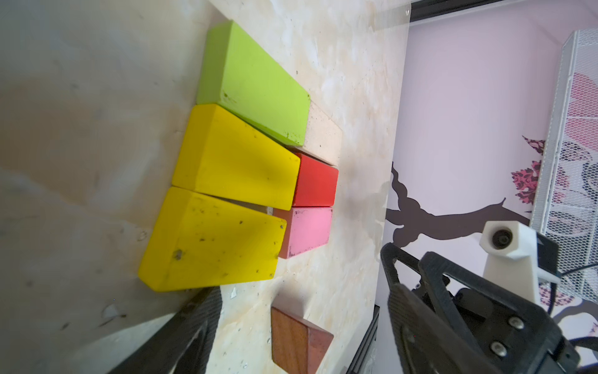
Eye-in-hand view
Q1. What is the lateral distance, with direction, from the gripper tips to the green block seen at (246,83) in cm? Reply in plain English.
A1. 2.1 centimeters to the left or so.

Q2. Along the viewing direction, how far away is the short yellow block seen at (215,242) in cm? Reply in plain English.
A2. Close to 7.7 centimeters.

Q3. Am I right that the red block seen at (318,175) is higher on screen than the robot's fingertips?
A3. Yes.

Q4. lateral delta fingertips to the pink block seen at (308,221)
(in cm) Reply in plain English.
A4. Around 0.5 centimeters to the right.

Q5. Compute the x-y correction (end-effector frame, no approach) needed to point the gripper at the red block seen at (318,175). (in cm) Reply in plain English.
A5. 1.2 centimeters to the right and 2.6 centimeters up in the tool frame.

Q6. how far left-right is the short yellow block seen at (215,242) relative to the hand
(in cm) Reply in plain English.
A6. Probably 3.2 centimeters to the left.

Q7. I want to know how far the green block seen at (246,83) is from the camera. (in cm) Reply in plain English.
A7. 8.0 centimeters from the camera.

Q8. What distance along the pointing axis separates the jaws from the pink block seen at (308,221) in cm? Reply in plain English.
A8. About 4.9 centimeters, forward only.

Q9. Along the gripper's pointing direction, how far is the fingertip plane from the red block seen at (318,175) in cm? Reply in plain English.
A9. About 6.5 centimeters along the axis.

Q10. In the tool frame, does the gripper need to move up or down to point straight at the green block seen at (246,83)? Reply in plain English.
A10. In gripper coordinates, the vertical direction toward the green block seen at (246,83) is up.

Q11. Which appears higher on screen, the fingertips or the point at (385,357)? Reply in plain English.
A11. In the shot, the fingertips appear higher than the point at (385,357).

